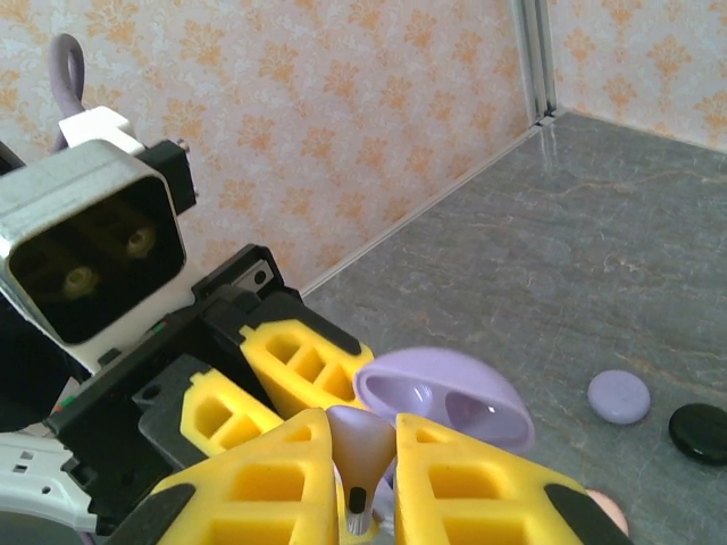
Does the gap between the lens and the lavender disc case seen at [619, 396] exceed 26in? No.
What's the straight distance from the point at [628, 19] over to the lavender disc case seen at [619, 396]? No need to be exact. My estimate is 51cm.
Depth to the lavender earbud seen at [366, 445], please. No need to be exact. Roughly 9cm.
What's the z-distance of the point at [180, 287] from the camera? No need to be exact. 16cm from the camera.
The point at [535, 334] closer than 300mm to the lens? No.
